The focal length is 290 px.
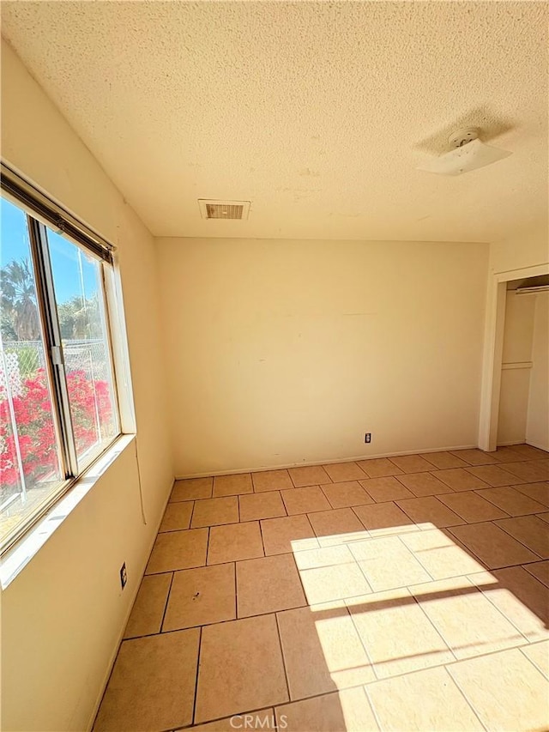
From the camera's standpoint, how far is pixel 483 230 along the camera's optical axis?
8.91 ft

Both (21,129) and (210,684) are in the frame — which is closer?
(21,129)

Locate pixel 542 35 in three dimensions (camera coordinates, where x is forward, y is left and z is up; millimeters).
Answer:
(871, -818, 1008)

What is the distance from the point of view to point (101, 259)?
1.55 metres

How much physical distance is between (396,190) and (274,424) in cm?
228

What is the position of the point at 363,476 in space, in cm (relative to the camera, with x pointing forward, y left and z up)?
(293, -91, -113)

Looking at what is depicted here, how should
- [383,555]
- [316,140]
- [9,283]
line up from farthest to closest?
[383,555] > [316,140] > [9,283]

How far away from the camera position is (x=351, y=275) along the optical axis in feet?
9.76

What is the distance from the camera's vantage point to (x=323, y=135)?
1296 mm

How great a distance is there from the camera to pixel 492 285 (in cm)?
318

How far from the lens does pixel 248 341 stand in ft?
9.52

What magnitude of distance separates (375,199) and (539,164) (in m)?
0.87

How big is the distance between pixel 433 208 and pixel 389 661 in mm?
2786

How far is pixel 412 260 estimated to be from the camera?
306cm

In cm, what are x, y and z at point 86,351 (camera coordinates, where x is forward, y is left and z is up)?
(141, 93, 7)

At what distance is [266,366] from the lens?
2.96 meters

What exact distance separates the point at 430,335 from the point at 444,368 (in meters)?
0.44

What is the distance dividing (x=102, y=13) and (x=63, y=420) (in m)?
1.31

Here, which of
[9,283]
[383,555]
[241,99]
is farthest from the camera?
[383,555]

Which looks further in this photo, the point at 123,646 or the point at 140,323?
the point at 140,323

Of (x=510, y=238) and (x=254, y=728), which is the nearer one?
(x=254, y=728)

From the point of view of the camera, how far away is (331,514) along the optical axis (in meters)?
2.37

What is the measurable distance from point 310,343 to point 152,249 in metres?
1.73
